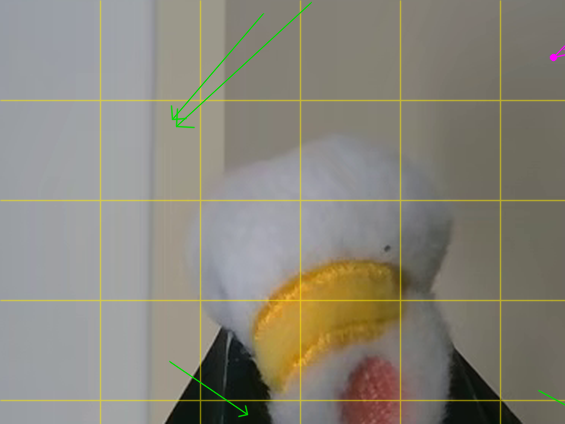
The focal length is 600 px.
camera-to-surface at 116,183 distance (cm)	58.1
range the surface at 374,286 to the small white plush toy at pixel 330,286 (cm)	0.5
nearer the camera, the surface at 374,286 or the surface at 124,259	surface at 374,286
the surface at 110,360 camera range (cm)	56.7
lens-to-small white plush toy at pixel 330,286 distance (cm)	6.1
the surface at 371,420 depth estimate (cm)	5.9
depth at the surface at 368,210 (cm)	6.5
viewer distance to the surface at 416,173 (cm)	7.4
